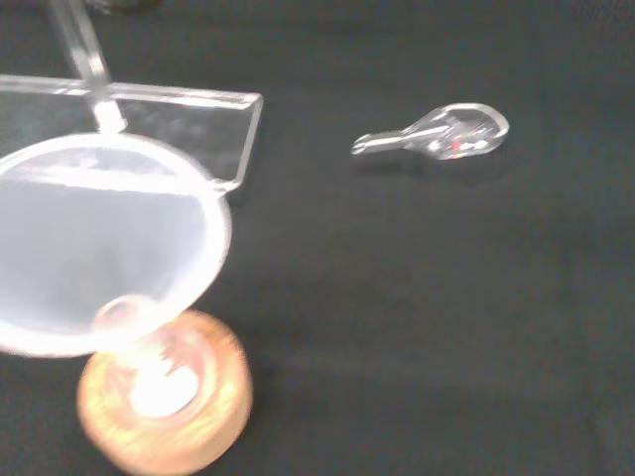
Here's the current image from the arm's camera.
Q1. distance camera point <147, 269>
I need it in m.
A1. roughly 0.250 metres

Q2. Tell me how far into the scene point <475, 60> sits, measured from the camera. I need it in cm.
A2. roughly 49.9 centimetres

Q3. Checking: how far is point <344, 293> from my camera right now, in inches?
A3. roughly 14.3 inches

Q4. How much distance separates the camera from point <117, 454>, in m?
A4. roughly 0.289 metres

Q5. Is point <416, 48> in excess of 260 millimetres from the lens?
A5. yep

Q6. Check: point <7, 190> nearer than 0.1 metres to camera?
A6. nope

